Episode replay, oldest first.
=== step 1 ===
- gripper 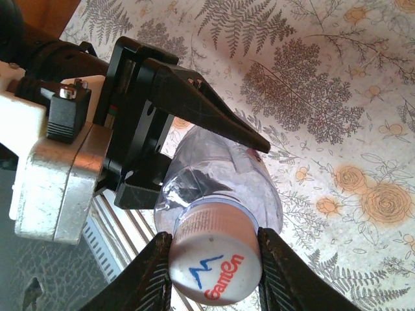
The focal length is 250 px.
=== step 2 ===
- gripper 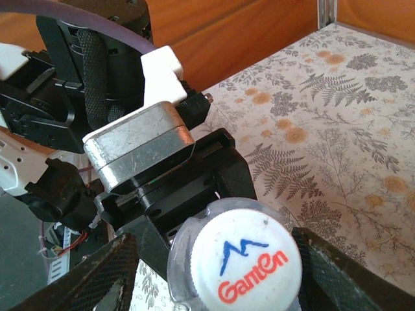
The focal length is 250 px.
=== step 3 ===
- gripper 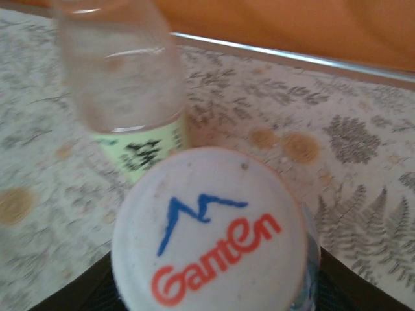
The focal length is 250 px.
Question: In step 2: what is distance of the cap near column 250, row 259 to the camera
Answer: 69 millimeters.

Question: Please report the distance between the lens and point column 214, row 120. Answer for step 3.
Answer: The depth is 285 millimeters.

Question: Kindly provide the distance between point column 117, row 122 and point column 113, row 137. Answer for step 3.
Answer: Estimated: 12 millimeters.

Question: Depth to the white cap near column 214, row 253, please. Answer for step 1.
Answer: It's roughly 80 millimeters from the lens.

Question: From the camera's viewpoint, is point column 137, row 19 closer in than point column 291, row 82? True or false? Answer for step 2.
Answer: true

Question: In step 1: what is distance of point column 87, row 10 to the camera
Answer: Somewhere near 513 millimeters.

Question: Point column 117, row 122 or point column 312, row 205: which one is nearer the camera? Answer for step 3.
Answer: It's point column 117, row 122.

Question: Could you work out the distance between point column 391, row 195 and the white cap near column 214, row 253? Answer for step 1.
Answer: ~257 millimeters

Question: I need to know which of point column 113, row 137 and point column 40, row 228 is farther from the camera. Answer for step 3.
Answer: That would be point column 40, row 228.

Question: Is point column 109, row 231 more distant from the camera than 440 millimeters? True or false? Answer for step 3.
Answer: false

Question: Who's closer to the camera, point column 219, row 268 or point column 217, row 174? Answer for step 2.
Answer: Point column 219, row 268.

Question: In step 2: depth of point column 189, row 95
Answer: I'd say 121 millimeters.

